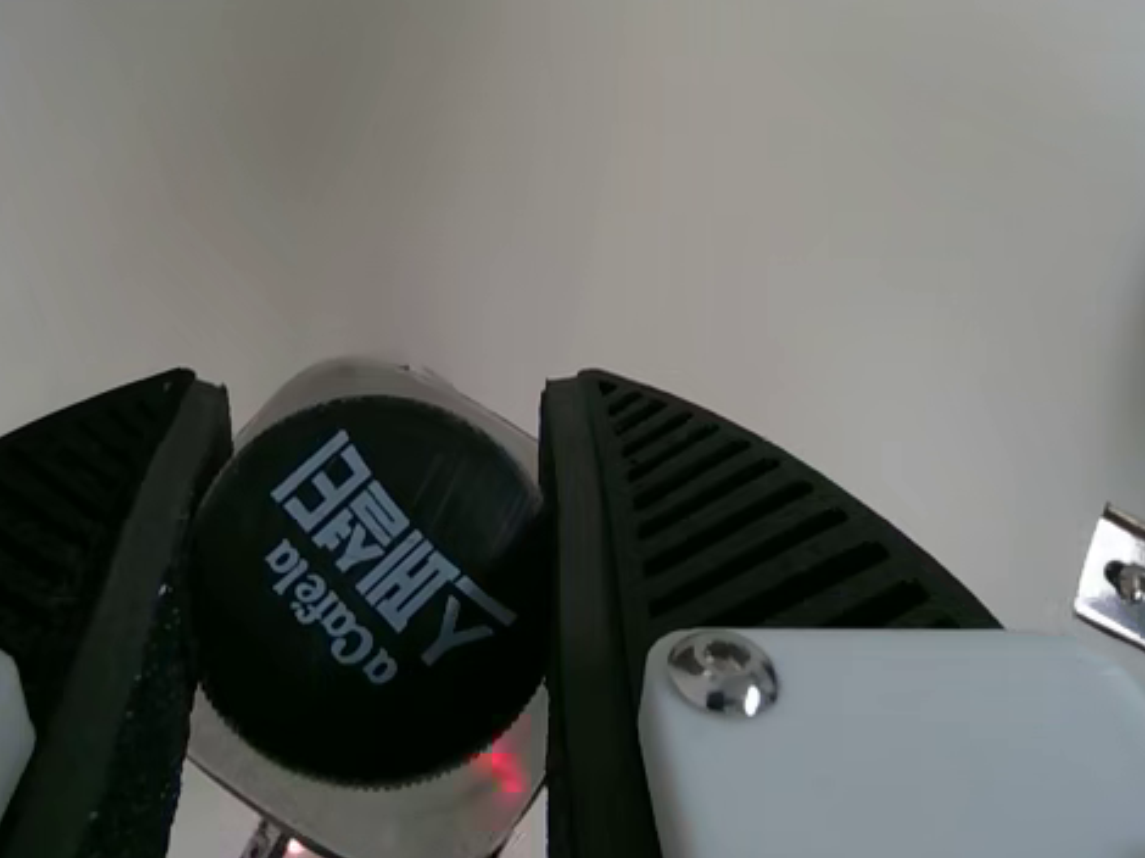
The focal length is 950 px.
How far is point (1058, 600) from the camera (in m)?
0.291
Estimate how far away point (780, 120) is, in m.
0.342
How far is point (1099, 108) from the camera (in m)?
0.353
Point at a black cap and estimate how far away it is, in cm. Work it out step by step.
Pixel: (369, 566)
Edge pixels: (370, 398), (370, 783)
Size in pixels = 783 - 398 = 385 px
Real size ≈ 3.9 cm
Depth = focal length * real size / size in pixels = 950 * 3.9 / 385 = 9.6 cm
